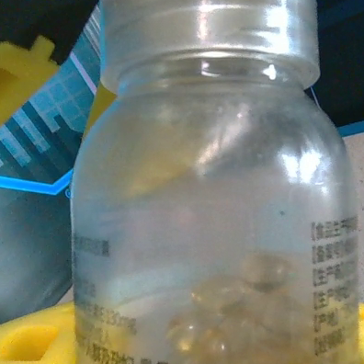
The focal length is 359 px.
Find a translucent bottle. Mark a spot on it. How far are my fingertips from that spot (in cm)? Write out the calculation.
Where the fingertips would meet: at (220, 315), depth ~ 9.3 cm
Translucent bottle: at (211, 222), depth ~ 5.1 cm
Forward = object depth - fingertip depth = 5.1 - 9.3 = -4.2 cm
Right of the fingertips ~ -0.2 cm
Down from the fingertips ~ -2.9 cm
Distance = sqrt(forward**2 + right**2 + down**2) = sqrt((-4.2)**2 + (-0.2)**2 + (-2.9)**2) = 5.1 cm
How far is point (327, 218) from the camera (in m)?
0.057
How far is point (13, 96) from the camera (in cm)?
6.6
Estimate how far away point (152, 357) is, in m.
0.049
